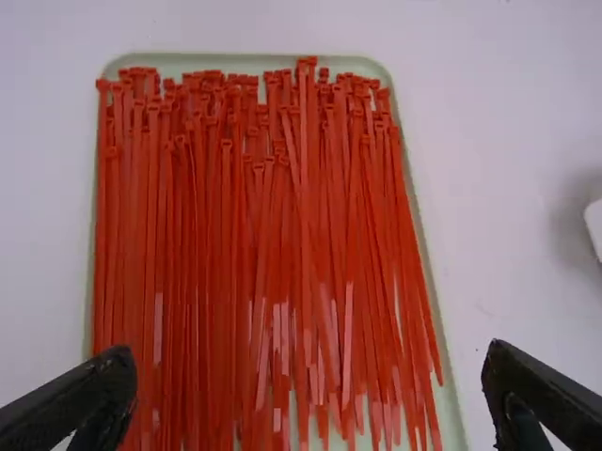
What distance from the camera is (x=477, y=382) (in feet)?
0.950

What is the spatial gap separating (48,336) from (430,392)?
0.276m

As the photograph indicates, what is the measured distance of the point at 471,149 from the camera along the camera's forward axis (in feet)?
1.165

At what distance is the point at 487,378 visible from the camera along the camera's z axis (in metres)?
0.093

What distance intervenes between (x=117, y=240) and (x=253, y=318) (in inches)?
4.65

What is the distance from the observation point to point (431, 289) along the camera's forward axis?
29.8cm

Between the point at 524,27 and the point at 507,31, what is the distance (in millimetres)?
25

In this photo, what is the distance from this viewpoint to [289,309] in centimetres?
27.6

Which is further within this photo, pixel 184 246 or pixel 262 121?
pixel 262 121

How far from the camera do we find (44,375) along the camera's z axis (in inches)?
9.55

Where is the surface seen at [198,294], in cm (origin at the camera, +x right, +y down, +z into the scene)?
(-8.1, 4.8, 27.0)

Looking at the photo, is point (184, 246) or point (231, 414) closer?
point (231, 414)

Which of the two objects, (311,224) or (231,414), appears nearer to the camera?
(231,414)

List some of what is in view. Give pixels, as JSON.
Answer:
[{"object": "red cable ties", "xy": [253, 244]}]

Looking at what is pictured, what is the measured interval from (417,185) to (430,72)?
13.2 cm

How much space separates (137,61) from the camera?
12.69 inches

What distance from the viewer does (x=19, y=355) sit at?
0.244 metres

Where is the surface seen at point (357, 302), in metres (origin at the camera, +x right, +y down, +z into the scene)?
(0.038, 0.057, 0.286)
